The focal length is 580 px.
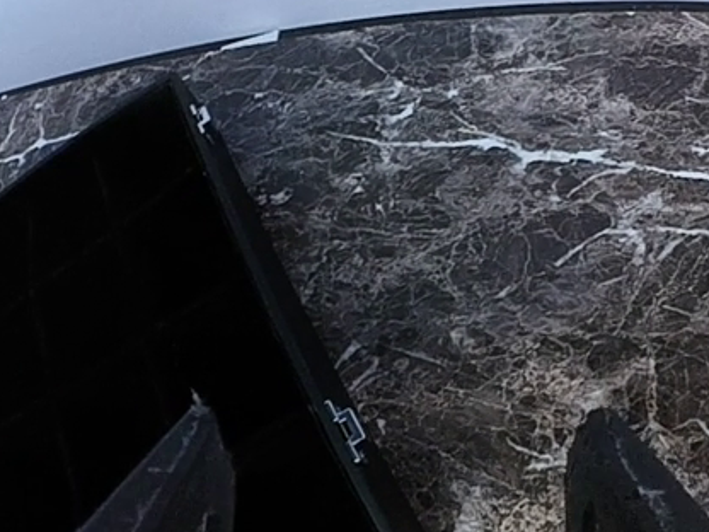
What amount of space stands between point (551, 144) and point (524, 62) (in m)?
0.080

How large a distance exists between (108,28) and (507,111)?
1.364ft

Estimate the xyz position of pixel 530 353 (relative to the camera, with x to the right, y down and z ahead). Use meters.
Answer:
(0.097, 0.049, 0.309)

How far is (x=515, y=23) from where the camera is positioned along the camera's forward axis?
42.4cm

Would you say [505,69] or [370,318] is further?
[505,69]

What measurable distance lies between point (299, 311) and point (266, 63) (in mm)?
251

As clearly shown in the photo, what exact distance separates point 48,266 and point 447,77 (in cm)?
31.9

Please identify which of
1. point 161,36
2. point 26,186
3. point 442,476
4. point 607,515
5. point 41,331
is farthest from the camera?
point 161,36

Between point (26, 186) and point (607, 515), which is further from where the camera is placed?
point (26, 186)

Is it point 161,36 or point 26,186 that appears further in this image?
point 161,36

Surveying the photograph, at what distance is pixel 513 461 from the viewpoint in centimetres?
28.6

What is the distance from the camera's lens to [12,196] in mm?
395

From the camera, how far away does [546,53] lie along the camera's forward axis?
400 mm

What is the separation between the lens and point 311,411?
0.272 m

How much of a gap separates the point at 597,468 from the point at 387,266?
290mm

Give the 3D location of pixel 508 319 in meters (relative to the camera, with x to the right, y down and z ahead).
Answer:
(0.087, 0.031, 0.321)

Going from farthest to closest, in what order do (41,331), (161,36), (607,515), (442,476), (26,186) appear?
(161,36) > (26,186) > (41,331) > (442,476) > (607,515)

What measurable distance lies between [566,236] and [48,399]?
0.331m

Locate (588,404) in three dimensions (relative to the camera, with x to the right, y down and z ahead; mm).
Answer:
(123, 75, 287)

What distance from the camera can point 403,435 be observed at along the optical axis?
12.16 inches

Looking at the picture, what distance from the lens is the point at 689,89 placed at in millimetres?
353

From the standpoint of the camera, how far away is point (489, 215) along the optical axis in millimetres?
354

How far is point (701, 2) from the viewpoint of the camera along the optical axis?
15.90 inches
